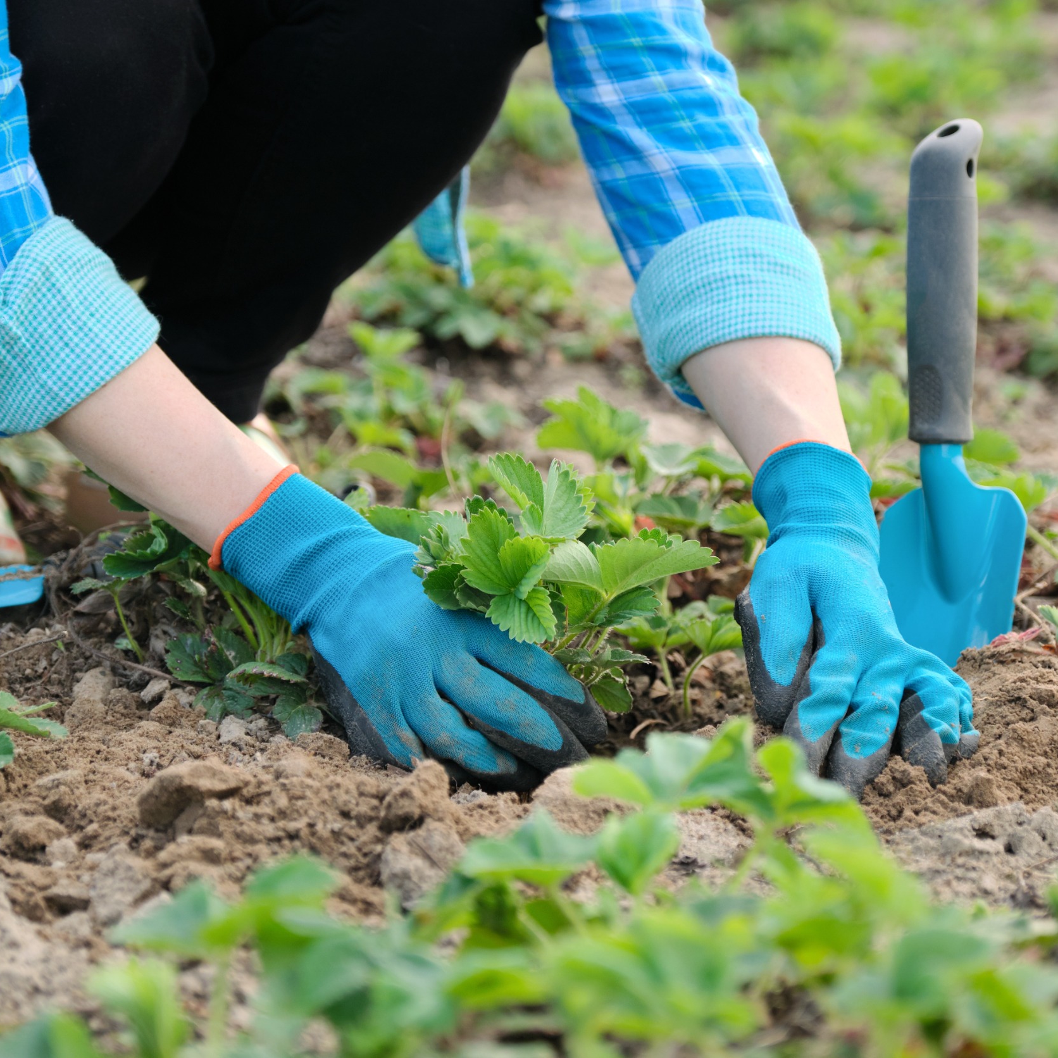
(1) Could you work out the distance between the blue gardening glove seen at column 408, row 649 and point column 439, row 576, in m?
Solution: ~0.038 metres.
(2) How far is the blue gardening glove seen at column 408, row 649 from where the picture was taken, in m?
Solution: ~0.751 metres.
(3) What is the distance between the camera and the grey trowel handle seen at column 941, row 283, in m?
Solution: ~0.875 metres.
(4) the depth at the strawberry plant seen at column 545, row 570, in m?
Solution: ~0.727 metres.
